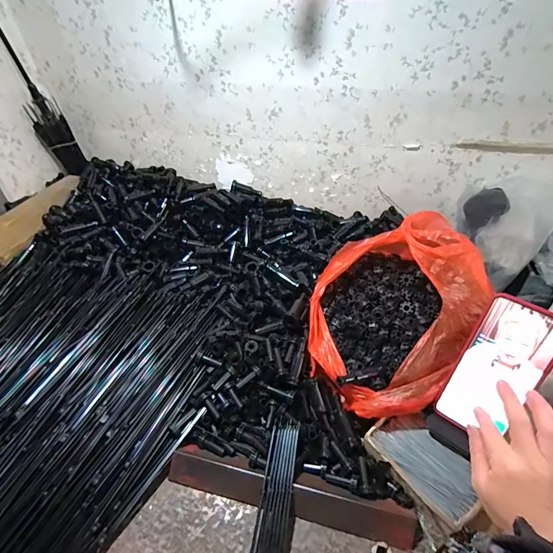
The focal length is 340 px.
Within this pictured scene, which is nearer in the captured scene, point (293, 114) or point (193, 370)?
point (193, 370)

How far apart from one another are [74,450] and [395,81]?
70.6 cm

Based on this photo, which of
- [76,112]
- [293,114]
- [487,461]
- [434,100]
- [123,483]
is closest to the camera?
[487,461]

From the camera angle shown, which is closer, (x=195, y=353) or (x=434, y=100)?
(x=195, y=353)

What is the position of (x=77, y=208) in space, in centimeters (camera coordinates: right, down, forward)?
(-42.2, -14.5, 73.2)

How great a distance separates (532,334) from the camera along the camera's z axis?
1.199ft

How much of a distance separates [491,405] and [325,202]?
19.32 inches

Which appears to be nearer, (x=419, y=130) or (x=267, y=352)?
(x=267, y=352)

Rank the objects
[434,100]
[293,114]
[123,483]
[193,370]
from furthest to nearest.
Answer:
[293,114] → [434,100] → [193,370] → [123,483]

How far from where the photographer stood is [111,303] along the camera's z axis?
1.921 feet

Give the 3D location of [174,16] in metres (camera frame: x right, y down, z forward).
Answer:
(-0.171, -0.436, 0.578)

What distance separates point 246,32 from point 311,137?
20.1 centimetres

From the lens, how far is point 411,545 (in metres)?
0.37

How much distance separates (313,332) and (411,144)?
396mm

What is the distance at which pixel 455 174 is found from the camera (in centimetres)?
64.0

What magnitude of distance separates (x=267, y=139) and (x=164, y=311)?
389 mm

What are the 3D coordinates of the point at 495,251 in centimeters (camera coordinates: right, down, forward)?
(36.2, -4.1, 57.1)

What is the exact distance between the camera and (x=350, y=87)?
0.59m

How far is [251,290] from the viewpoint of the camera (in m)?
0.57

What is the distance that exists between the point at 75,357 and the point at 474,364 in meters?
0.54

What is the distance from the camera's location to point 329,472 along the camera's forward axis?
418mm

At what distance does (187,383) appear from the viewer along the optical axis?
1.599 ft

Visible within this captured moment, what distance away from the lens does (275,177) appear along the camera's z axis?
29.07 inches
